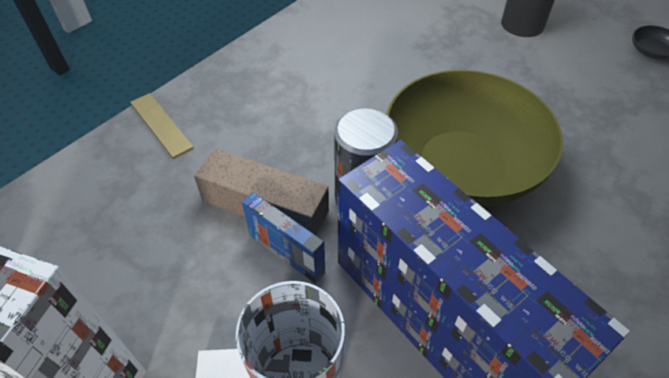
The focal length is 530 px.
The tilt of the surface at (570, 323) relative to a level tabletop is 0°.
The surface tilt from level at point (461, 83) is 70°.
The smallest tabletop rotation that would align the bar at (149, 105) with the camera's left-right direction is 53°.
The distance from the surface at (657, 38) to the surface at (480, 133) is 36.9 cm.
